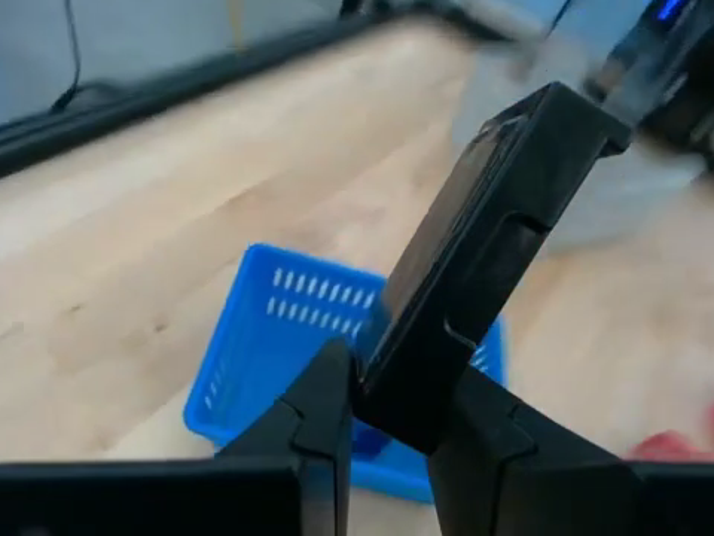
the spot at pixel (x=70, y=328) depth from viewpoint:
0.276 m
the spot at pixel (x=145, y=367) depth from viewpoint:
0.273 m
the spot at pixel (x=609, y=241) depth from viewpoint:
0.455 m
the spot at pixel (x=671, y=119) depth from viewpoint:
0.600 m
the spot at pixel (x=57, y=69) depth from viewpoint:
1.765 m
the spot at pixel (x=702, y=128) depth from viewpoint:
0.599 m
